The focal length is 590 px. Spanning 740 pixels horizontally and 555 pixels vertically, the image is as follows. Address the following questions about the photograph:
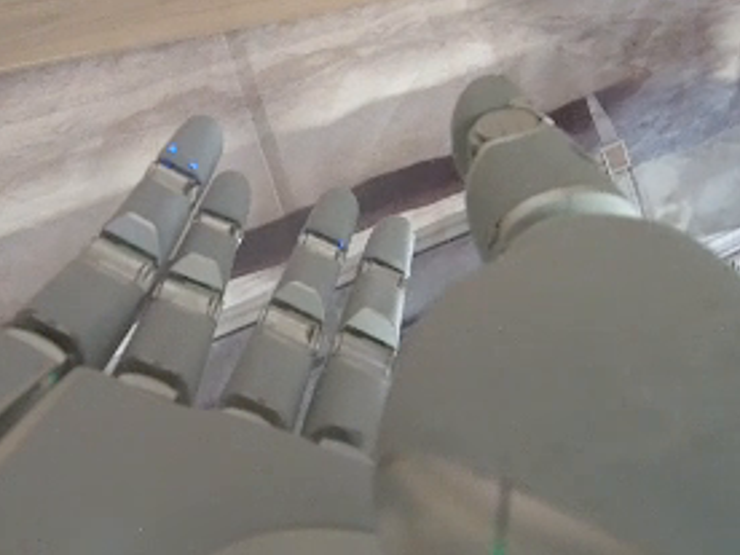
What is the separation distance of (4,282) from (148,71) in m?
0.185

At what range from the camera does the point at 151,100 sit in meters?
0.445

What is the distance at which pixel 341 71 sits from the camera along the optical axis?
507mm

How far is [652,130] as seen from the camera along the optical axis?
24.13 inches

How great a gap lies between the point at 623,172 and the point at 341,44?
0.939 ft

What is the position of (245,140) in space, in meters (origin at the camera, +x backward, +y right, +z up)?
(-0.475, -0.104, 0.103)

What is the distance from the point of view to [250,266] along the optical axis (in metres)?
0.475

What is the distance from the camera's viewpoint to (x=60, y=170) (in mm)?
418

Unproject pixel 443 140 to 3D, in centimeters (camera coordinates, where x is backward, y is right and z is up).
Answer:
(-54.2, 6.1, 11.2)

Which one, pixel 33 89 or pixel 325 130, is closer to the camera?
pixel 33 89

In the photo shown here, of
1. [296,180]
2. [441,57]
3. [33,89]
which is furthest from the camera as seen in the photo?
[441,57]

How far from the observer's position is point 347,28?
1.674ft

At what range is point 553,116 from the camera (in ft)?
1.890

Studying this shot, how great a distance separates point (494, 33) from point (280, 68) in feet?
0.681

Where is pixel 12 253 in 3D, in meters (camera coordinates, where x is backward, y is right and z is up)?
(-0.405, -0.264, 0.017)

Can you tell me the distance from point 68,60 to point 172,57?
0.260 feet

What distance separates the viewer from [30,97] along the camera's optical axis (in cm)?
41.0

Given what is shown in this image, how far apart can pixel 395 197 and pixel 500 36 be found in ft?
0.582

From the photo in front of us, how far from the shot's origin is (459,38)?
0.553 meters

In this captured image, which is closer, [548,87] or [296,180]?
[296,180]

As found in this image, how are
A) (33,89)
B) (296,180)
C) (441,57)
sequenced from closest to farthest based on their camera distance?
(33,89) < (296,180) < (441,57)

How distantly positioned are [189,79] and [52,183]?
0.130 m
